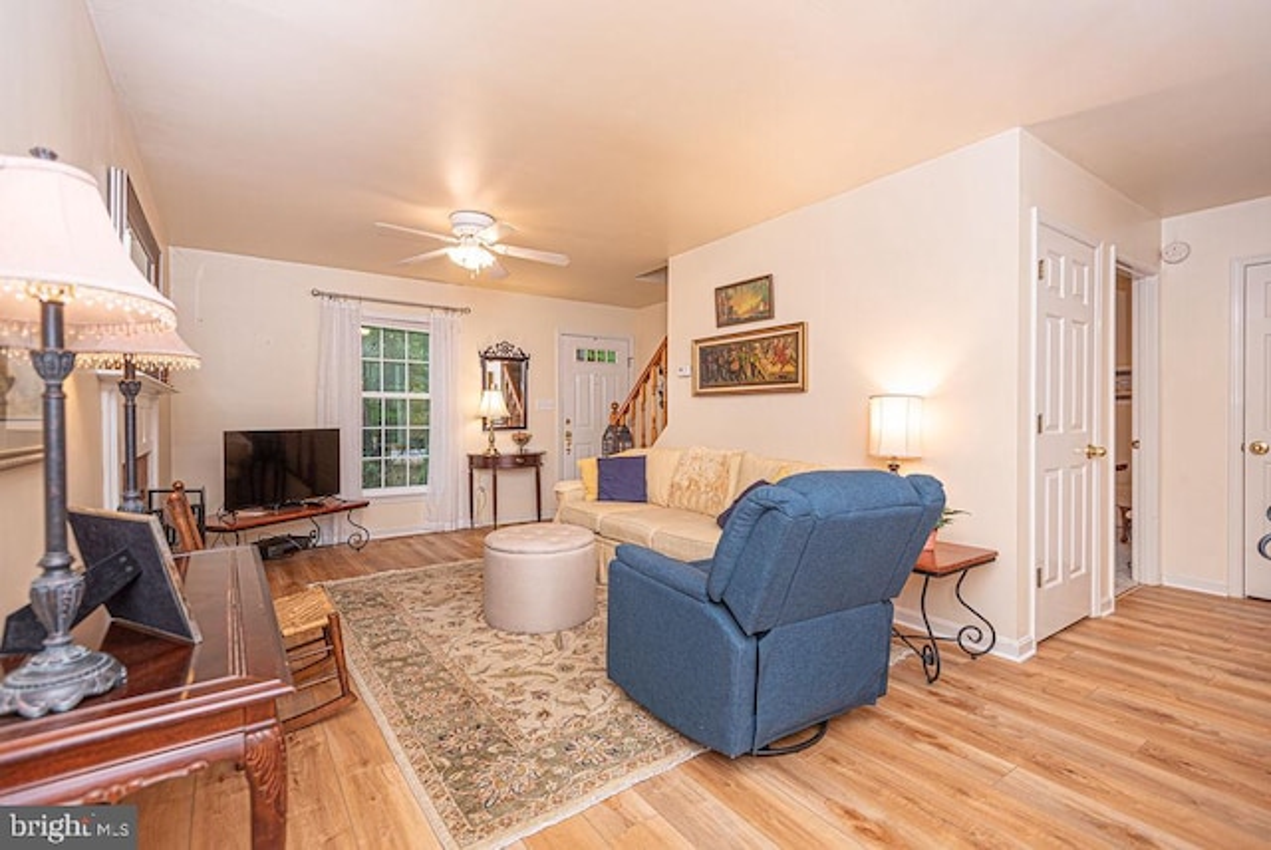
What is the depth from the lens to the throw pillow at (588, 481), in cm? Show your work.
Edge pixels: (586, 457), (592, 500)
True size across the view ≈ 33.8 cm
Size in pixels = √((592 - 586)² + (500 - 457)²) = 43 px
Focal length ≈ 600 px
Depth = focal length × true size / size in pixels = 600 × 33.8 / 43 = 471.6 cm
